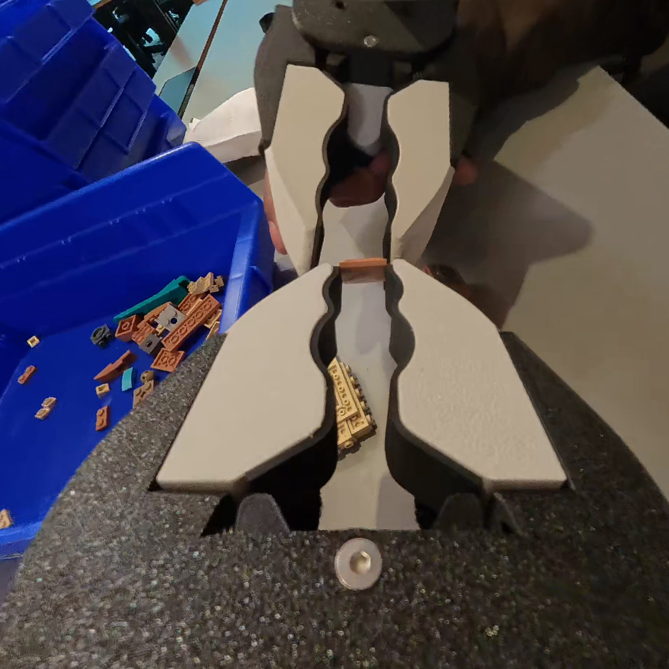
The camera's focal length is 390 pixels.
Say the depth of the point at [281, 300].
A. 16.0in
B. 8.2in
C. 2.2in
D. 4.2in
D. 4.2in
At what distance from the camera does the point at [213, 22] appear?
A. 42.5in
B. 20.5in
A. 42.5in
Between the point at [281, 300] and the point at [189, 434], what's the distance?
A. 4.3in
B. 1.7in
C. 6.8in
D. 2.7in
B. 1.7in
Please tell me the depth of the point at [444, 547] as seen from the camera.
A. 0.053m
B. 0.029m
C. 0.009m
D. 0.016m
A. 0.053m
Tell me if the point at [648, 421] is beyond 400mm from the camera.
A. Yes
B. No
B. No
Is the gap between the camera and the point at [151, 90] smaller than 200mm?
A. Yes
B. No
B. No
